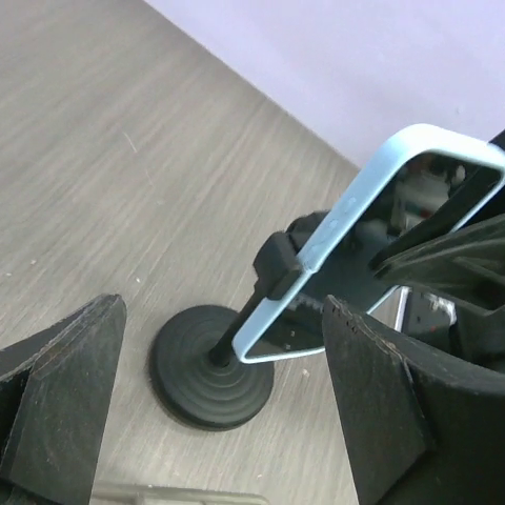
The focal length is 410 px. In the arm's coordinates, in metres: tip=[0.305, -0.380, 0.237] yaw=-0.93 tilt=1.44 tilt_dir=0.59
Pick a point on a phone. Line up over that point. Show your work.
Phone: pixel (424, 165)
Where the gripper would land: (106, 415)
Gap right in the image ~ 0.061 m
Gap up in the image ~ 0.049 m
Image right, in the arm's axes = (cos(yaw), sin(yaw)) = (cos(-0.93), sin(-0.93)) = (0.598, -0.802)
Image up, in the arm's axes = (-sin(yaw), cos(yaw)) = (0.802, 0.598)
Move = gap right * image right + gap up * image up = 0.061 * (0.598, -0.802) + 0.049 * (0.802, 0.598) = (0.076, -0.020) m
Target = tip + move = (0.305, -0.380) + (0.076, -0.020) = (0.381, -0.400) m
Distance to move = sqrt(0.076**2 + (-0.020)**2) = 0.079 m
Lined up before the move (within 0.02 m)? 0.079 >= 0.02, so no
